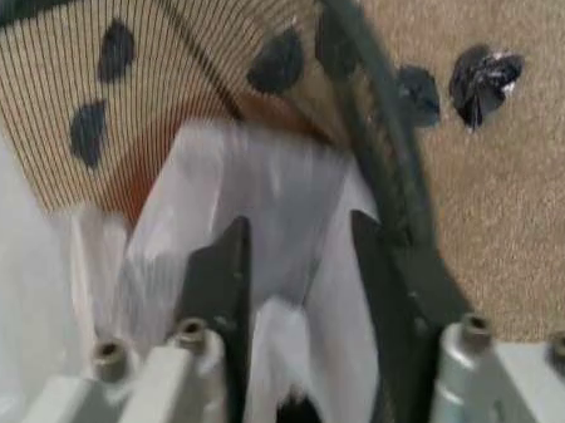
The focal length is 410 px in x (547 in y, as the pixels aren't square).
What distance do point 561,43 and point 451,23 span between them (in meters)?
0.091

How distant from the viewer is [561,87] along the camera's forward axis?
365 mm

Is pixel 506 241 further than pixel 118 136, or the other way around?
pixel 118 136

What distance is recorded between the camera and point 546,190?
0.358 m

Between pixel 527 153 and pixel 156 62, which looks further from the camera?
pixel 156 62

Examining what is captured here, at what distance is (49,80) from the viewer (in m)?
0.489

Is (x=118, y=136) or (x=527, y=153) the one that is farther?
(x=118, y=136)

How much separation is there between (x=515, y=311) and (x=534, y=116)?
129 millimetres

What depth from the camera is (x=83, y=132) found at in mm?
469

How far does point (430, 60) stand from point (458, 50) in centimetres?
2.6

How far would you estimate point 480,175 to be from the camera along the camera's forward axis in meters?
0.370

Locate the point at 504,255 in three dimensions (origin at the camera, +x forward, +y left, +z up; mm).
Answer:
(359, -191, -29)

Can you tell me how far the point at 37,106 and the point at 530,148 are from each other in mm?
538

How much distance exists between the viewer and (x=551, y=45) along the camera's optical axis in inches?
14.62

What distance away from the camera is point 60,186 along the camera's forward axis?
1.537 ft

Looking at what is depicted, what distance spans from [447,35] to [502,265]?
0.165 meters

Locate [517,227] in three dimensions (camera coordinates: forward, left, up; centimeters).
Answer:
(35.9, -20.2, -1.1)

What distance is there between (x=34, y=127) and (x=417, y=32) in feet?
1.467

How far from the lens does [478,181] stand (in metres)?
0.370

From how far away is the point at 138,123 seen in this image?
0.452 meters

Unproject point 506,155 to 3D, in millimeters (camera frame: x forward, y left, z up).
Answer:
(368, -196, 36)
